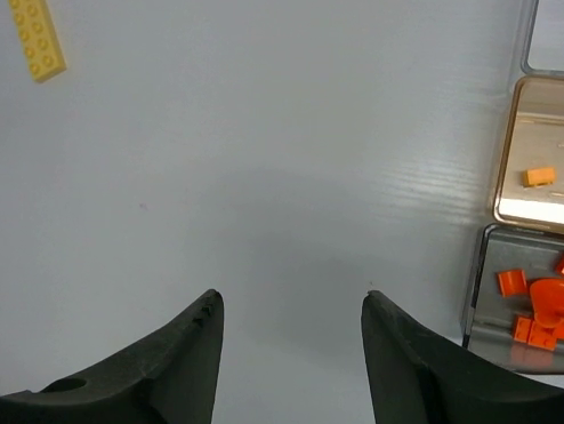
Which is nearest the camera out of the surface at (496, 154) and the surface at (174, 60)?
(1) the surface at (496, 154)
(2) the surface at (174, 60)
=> 1
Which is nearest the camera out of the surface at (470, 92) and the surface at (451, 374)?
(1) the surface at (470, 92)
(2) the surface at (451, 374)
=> 2
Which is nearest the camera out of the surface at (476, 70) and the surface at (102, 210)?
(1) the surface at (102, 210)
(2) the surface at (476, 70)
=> 2
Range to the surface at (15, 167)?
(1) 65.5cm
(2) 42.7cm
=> 2
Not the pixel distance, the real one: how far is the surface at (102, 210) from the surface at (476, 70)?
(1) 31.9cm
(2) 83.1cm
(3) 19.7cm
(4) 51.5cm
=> 1
